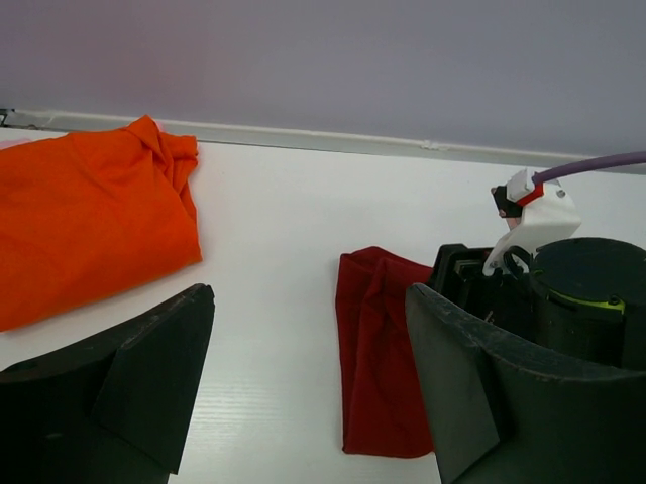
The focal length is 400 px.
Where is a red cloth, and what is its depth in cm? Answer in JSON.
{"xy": [385, 415], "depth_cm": 38.4}
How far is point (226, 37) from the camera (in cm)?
45.8
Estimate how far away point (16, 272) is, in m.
0.386
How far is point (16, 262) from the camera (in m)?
0.389
